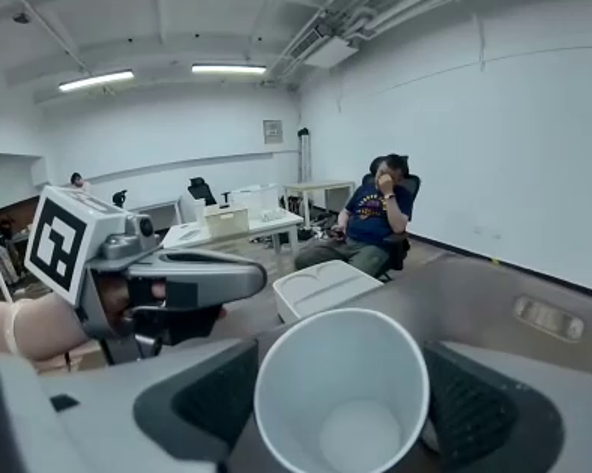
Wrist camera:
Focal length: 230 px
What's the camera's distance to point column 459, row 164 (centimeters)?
194.6 centimeters.

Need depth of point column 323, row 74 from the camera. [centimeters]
378.2 centimeters.

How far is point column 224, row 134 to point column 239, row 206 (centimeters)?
373.8 centimeters.

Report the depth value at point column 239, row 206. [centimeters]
155.2 centimeters.

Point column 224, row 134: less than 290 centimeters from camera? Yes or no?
No.

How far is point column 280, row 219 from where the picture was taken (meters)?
1.492 meters.

